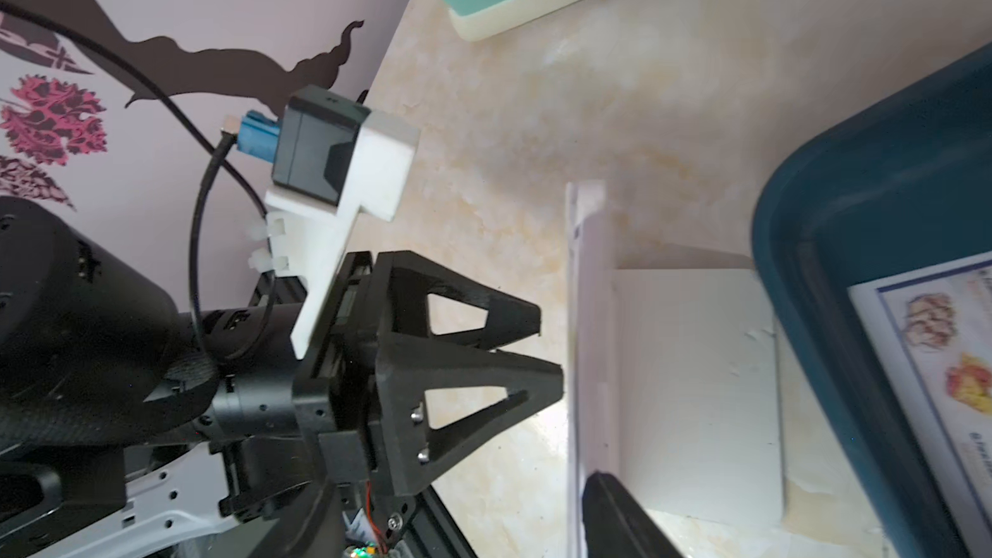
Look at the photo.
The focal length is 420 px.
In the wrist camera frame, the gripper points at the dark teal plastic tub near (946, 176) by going up.
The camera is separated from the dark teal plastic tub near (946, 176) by 22.3 cm.
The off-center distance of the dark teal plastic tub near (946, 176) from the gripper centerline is 25.4 cm to the right.
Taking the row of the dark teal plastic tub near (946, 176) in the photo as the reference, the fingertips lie below it.
